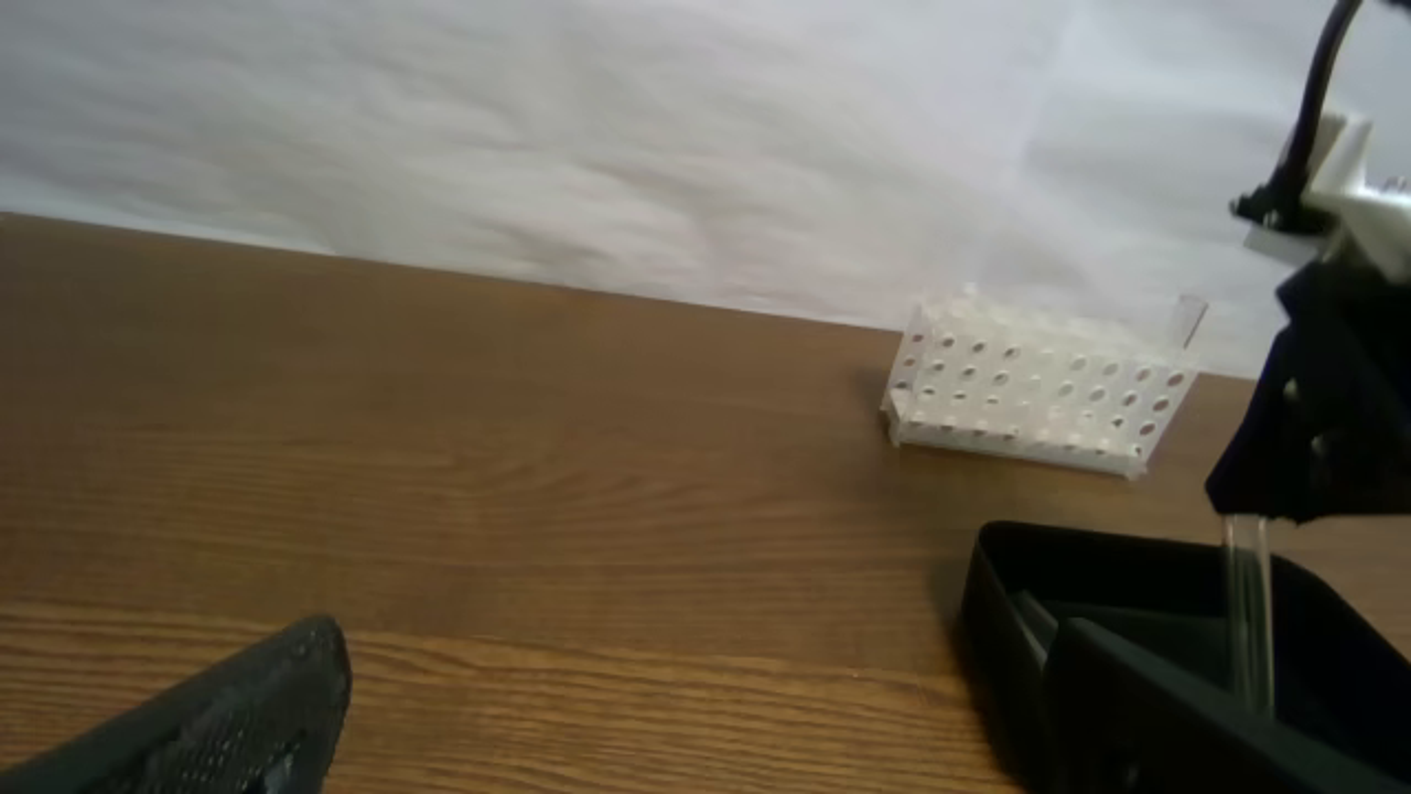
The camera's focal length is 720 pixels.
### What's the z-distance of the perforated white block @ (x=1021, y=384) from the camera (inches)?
18.6

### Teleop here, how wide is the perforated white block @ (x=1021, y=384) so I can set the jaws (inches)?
3.9

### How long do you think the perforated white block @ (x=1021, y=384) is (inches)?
7.6

